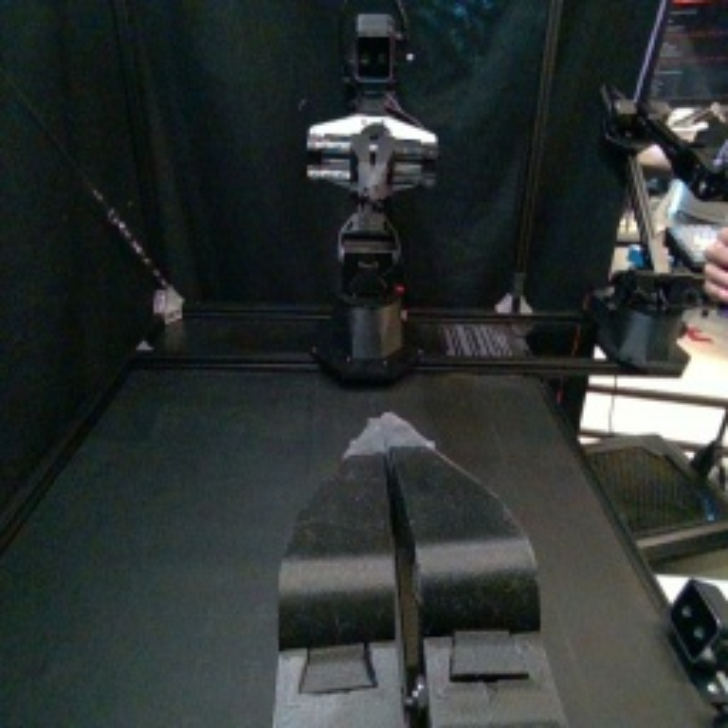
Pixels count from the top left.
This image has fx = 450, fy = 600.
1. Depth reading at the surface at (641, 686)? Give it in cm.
about 41.7 cm
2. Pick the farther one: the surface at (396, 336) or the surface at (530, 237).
the surface at (530, 237)
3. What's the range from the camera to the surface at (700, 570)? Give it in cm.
about 79.3 cm
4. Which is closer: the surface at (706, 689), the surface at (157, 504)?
the surface at (706, 689)
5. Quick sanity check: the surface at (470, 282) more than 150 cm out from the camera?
no
